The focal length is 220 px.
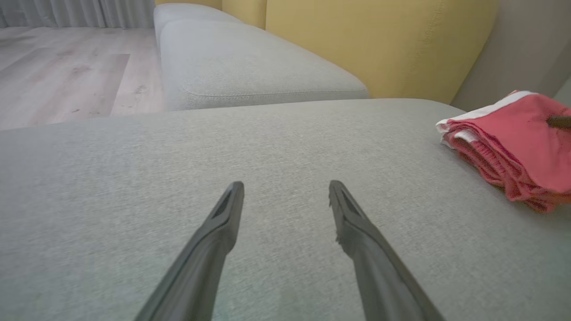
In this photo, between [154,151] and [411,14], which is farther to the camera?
[411,14]

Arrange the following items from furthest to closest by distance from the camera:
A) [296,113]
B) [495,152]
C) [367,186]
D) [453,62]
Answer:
[453,62]
[296,113]
[495,152]
[367,186]

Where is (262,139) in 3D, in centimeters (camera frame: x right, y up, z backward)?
(-2.6, 3.5, -24.6)

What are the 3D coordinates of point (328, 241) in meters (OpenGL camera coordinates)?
(0.029, -0.050, -0.153)

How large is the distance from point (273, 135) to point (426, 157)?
18.7 cm

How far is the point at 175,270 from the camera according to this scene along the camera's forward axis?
61 millimetres

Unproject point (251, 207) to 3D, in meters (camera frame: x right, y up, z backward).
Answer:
(-0.026, -0.029, -0.166)

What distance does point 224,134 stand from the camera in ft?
0.809

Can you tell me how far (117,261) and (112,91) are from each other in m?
1.441

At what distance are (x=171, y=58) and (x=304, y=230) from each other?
0.714m

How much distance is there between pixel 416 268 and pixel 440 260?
24 millimetres

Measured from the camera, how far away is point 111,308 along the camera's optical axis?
10.6cm

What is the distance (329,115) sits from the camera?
0.332 m

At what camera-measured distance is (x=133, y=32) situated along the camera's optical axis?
2444mm

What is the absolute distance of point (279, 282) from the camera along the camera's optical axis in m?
0.128

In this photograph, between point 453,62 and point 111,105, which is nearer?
point 453,62

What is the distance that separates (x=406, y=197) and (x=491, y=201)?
4.07 inches

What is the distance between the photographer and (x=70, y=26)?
2.422 meters

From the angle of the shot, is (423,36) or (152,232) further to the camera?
(423,36)

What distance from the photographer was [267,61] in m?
0.595

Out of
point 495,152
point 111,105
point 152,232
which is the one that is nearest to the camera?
point 152,232

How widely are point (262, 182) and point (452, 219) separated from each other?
17.0 centimetres

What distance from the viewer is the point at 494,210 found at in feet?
0.681
